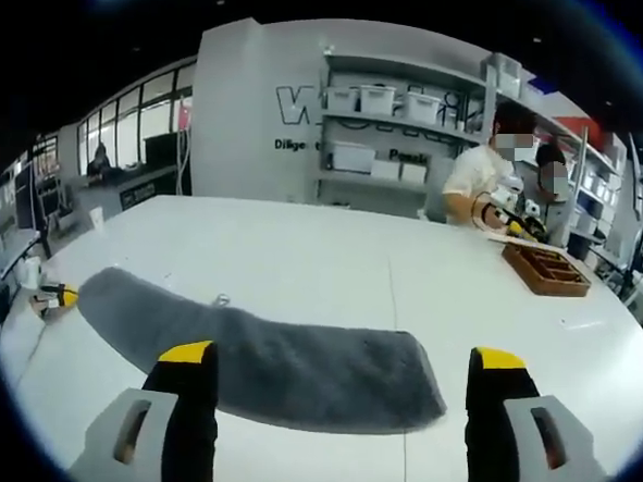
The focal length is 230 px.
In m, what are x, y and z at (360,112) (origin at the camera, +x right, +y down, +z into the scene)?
(0.302, -1.041, 1.634)

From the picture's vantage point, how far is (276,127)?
2366 millimetres

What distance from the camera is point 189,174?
259.6 centimetres

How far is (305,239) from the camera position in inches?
25.66

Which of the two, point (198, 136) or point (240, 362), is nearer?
point (240, 362)

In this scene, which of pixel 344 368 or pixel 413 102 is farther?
pixel 413 102

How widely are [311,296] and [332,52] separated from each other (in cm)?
195.3

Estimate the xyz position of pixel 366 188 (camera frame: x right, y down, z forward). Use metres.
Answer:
(0.479, -0.567, 2.413)

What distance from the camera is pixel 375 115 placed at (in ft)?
5.292

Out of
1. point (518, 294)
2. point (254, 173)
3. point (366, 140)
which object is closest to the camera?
point (518, 294)

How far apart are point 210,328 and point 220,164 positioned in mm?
2707

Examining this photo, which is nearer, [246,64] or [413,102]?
[413,102]

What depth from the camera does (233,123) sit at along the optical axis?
234.1 cm

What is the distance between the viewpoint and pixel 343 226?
76.2cm

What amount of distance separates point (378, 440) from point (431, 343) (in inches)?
7.62

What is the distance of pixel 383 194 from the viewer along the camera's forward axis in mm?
2407

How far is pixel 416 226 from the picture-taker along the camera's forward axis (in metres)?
0.811

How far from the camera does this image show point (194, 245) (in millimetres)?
583

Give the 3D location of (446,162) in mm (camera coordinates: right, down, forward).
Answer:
(740, -474, 1172)

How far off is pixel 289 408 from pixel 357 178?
1.936 meters

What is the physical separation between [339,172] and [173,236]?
5.410 ft

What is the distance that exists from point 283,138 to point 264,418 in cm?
262.2

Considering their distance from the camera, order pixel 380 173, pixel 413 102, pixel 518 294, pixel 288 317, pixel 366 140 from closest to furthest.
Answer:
1. pixel 288 317
2. pixel 518 294
3. pixel 413 102
4. pixel 380 173
5. pixel 366 140
